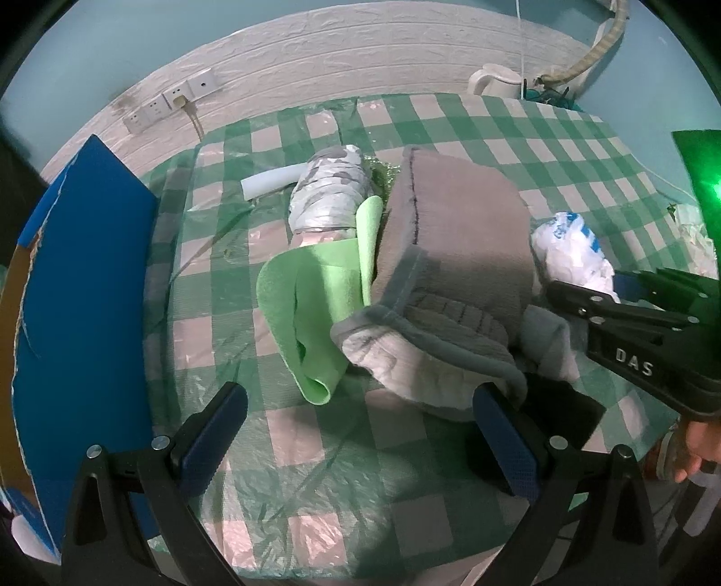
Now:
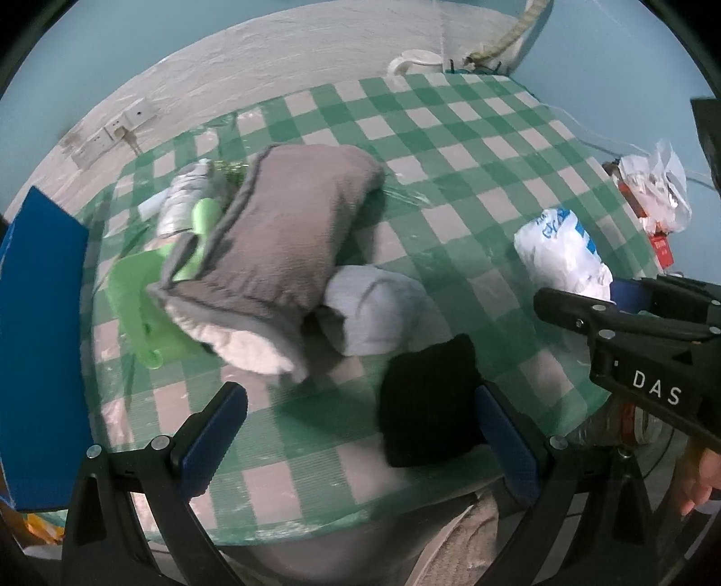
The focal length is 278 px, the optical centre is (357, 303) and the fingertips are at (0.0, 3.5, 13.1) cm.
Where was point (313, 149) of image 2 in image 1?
[459, 163]
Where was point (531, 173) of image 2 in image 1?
[626, 225]
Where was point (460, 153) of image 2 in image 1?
[574, 195]
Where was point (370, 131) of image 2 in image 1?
[498, 154]
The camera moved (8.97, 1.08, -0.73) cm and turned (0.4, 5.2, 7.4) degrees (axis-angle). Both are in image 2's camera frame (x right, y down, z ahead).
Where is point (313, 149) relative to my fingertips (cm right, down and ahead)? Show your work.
In image 1: (459, 163)
Lens distortion: too large to triangulate
Depth by eye ≈ 21.2 cm
Right of the camera ≈ -3.8 cm
Down from the camera ≈ -13.4 cm
Offset = (right, down, depth) − fingertips = (-3.8, -13.4, 21.2) − (0.0, 3.5, 13.1) = (-3.8, -16.9, 8.1) cm
If I closed now, would that point be between the fingertips? no
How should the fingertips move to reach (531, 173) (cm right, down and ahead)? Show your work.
In image 1: (626, 225)
Lens distortion: too large to triangulate
Depth by eye ≈ 22.3 cm
Right of the camera ≈ 18.0 cm
Down from the camera ≈ -13.5 cm
Offset = (right, down, depth) − fingertips = (18.0, -13.5, 22.3) − (0.0, 3.5, 13.1) = (18.0, -17.0, 9.2) cm
If I closed now, would that point be between the fingertips? no
